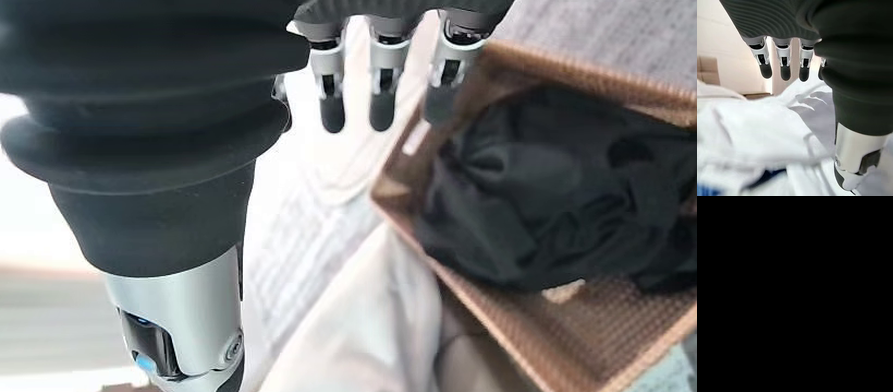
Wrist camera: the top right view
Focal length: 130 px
i need the depth for point [865, 184]
Around 0.106 meters
Depth reading at point [746, 9]?
Around 0.063 meters
Need depth of point [851, 177] from the camera.
Around 0.071 meters
dist point [833, 25] to point [746, 9]?
Around 0.043 meters
How much distance separates the camera from point [781, 14]?
Around 0.068 meters
what is distance of point [833, 25] to the camera
Around 0.049 meters
What is the depth value of point [743, 32]?
Around 0.081 meters
What's the range from the camera to point [855, 179]?
Around 0.072 meters
